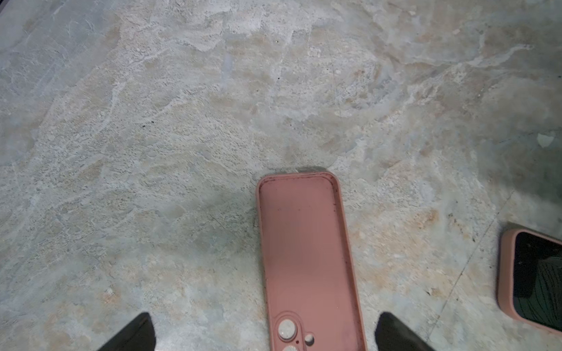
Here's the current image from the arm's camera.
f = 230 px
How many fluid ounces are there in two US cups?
There are 16 US fluid ounces in two US cups.
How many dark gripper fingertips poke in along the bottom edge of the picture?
Two
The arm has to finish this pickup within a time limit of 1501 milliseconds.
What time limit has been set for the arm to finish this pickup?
1501 milliseconds
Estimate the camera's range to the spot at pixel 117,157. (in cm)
19.1
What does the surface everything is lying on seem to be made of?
It seems to be made of stone or a stone-look tile, with a marbled pattern.
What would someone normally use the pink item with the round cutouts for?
It is normally used to protect a phone from knocks and scratches.
